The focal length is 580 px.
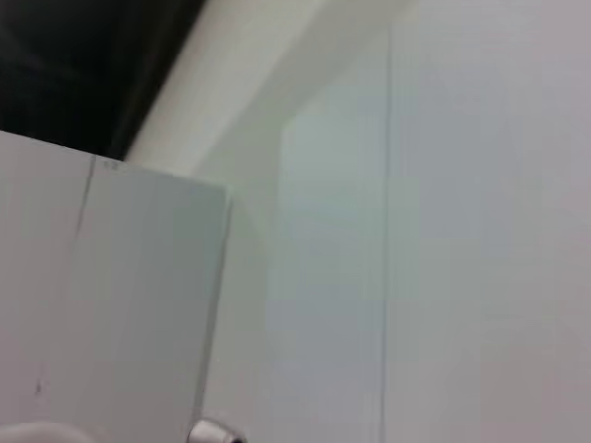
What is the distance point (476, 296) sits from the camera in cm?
62.9

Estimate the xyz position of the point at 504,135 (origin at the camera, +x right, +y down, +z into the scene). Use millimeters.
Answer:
(232, -96, 648)

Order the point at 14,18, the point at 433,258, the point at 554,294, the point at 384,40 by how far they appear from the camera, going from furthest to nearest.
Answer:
the point at 14,18, the point at 384,40, the point at 433,258, the point at 554,294

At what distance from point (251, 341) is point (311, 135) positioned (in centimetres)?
42.4

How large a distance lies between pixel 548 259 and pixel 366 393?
32.0 centimetres

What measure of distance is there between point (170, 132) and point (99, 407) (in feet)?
4.356

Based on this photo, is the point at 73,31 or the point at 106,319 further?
the point at 73,31

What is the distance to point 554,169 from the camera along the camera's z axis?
576 millimetres

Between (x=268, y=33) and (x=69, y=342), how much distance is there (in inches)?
35.40

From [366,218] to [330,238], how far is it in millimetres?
107

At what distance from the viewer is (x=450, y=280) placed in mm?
671

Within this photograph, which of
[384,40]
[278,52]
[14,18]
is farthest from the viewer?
[14,18]

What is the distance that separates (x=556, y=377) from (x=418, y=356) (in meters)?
0.194

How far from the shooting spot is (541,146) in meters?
0.597

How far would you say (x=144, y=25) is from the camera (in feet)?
10.333

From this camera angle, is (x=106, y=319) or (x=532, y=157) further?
(x=106, y=319)

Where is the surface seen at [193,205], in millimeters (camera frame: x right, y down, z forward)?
(-276, -44, 1577)

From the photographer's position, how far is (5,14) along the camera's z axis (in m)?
3.771

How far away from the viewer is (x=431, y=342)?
0.674 m

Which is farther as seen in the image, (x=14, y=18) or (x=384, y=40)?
(x=14, y=18)

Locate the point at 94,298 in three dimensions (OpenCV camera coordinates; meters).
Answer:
(-0.483, 0.185, 1.413)

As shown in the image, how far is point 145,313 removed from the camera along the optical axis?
4.743 ft

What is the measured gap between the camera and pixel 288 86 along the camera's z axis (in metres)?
1.286
